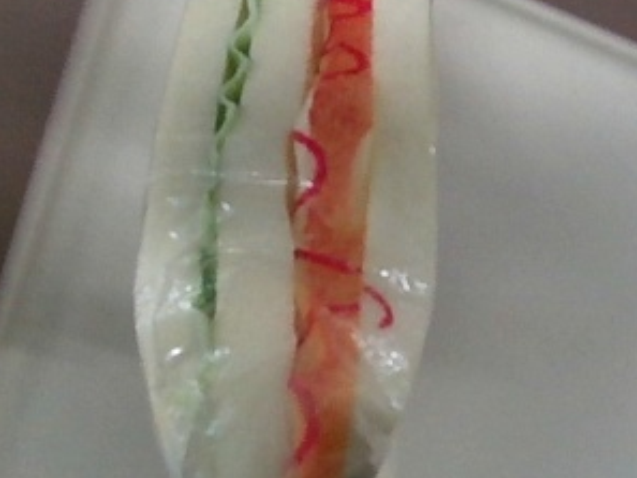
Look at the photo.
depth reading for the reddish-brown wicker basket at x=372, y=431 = Not in this picture.
